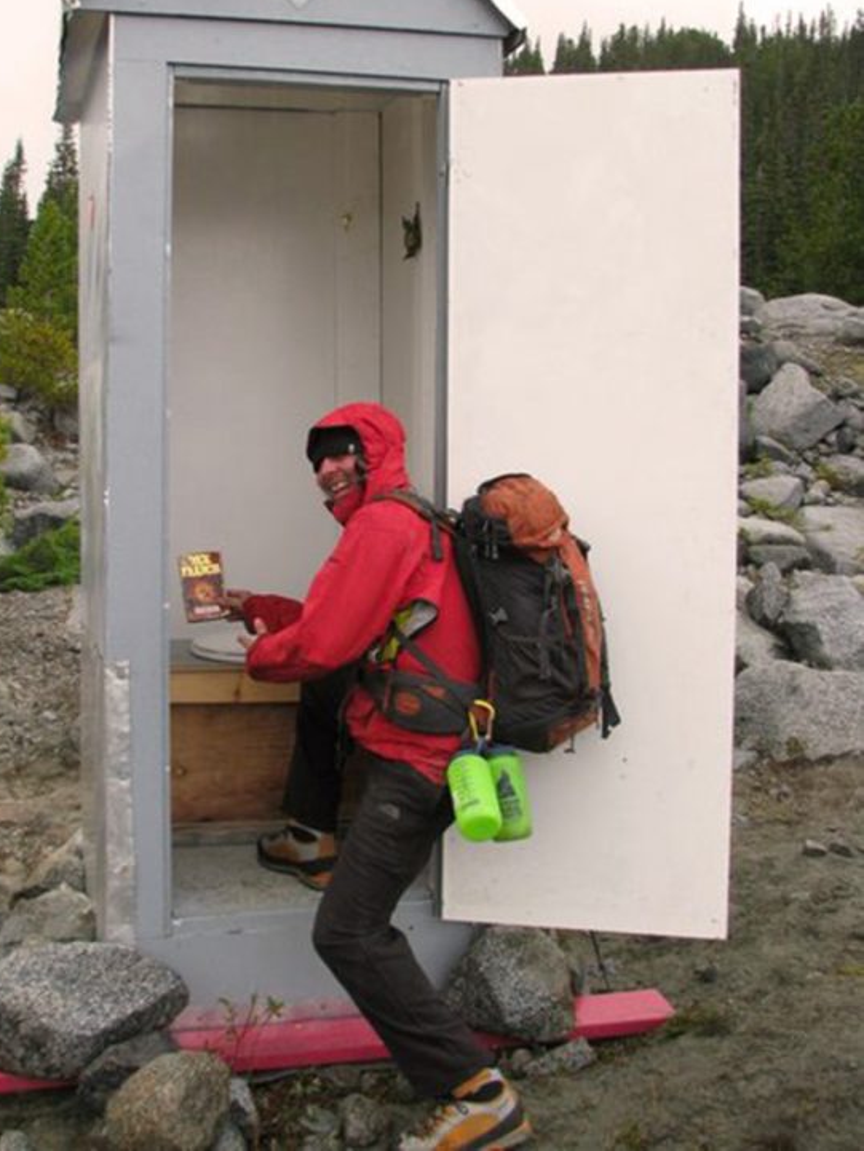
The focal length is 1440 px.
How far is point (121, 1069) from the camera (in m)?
4.250
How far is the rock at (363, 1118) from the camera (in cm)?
427.3
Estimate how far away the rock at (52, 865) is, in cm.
609.0
